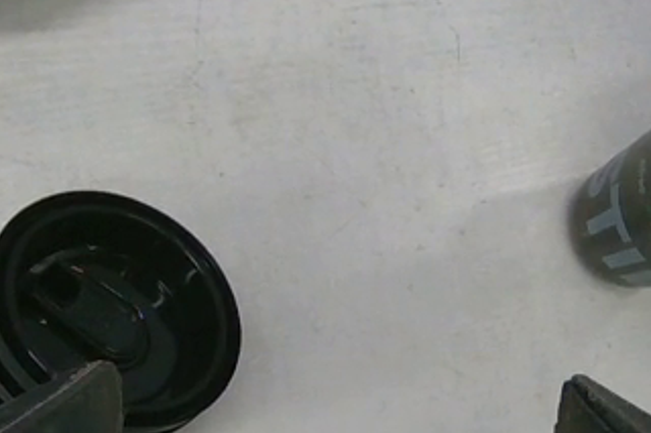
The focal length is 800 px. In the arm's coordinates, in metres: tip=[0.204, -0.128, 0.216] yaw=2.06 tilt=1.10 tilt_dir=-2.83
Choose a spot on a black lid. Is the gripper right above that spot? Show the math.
Black lid: at (92, 277)
Spot straight below the gripper: (205, 420)
Offset right in the image ≈ -0.048 m
Offset up in the image ≈ 0.047 m
Image right, in the arm's axes = (cos(yaw), sin(yaw)) = (cos(2.06), sin(2.06)) = (-0.470, 0.883)
Image up, in the arm's axes = (-sin(yaw), cos(yaw)) = (-0.883, -0.470)
Move = offset right * image right + offset up * image up = -0.048 * (-0.470, 0.883) + 0.047 * (-0.883, -0.470) = (-0.019, -0.064) m
Target = tip + move = (0.204, -0.128) + (-0.019, -0.064) = (0.185, -0.192) m
Distance to move = sqrt((-0.019)^2 + (-0.064)^2) = 0.067 m
Lined up (within 0.02 m)? 0.067 >= 0.02, so no
